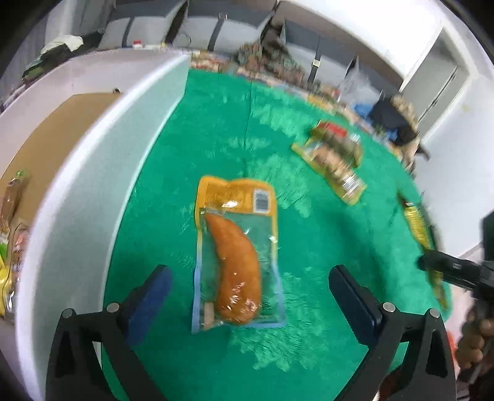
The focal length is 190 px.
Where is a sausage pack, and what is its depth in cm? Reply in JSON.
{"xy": [236, 256], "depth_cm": 16.6}
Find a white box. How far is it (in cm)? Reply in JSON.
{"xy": [102, 173], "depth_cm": 10.7}
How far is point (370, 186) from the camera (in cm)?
35.9
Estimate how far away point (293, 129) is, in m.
0.367
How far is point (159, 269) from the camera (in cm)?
9.4
